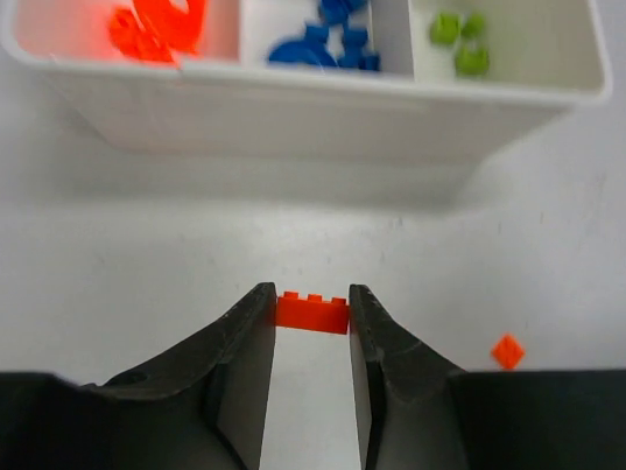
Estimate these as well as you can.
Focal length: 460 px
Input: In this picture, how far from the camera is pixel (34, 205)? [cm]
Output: 25.3
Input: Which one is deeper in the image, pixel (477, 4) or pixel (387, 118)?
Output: pixel (477, 4)
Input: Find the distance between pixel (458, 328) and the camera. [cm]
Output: 27.0
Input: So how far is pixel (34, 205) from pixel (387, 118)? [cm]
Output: 19.3
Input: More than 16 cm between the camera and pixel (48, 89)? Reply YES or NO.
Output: YES.
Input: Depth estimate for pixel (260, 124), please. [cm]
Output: 23.0
